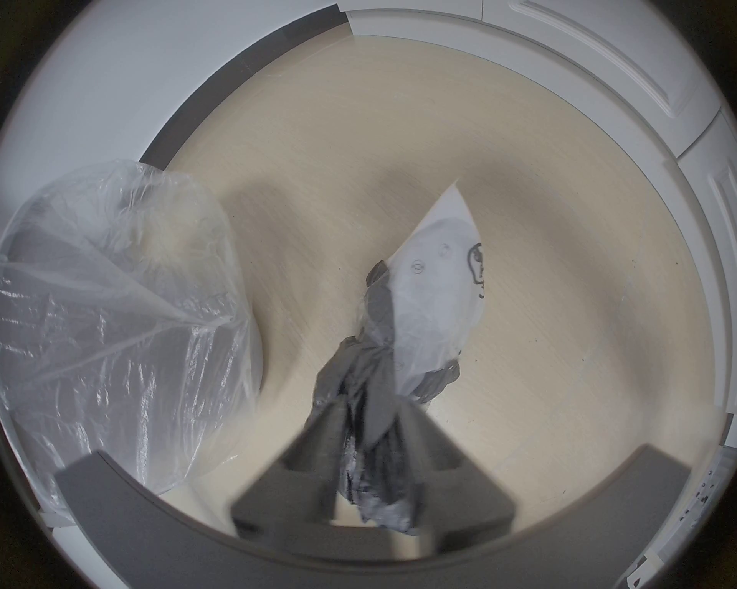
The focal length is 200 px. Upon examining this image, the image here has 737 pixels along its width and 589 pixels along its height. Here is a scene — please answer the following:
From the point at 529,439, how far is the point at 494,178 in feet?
0.91

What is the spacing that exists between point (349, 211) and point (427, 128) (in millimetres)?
154

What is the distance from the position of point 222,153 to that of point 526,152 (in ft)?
1.70

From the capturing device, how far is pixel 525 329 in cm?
15.4

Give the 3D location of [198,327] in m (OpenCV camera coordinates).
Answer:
(-0.087, 0.016, 0.081)

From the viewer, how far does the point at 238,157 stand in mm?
272

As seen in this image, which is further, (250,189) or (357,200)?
(250,189)

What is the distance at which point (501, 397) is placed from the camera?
0.15 m

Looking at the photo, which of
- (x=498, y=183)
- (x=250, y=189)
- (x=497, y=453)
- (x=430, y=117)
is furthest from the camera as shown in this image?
(x=250, y=189)

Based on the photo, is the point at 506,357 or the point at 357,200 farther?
the point at 357,200

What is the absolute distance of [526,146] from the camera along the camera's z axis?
0.559 feet

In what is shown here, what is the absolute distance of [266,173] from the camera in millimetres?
245

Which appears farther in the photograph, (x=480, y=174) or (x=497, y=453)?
(x=480, y=174)

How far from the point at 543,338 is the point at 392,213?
194mm

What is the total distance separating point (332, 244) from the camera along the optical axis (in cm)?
20.5

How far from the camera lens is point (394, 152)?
0.671ft

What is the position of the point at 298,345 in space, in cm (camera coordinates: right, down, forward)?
(-7.4, 5.2, 19.9)

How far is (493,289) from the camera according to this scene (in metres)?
0.17

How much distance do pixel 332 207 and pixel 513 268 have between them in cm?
19.9

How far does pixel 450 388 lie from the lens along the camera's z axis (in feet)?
0.54

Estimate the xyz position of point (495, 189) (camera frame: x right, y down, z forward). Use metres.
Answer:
(0.136, -0.113, 0.175)

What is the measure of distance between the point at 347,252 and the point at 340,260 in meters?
0.01

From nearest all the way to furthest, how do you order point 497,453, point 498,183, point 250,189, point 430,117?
point 497,453, point 498,183, point 430,117, point 250,189
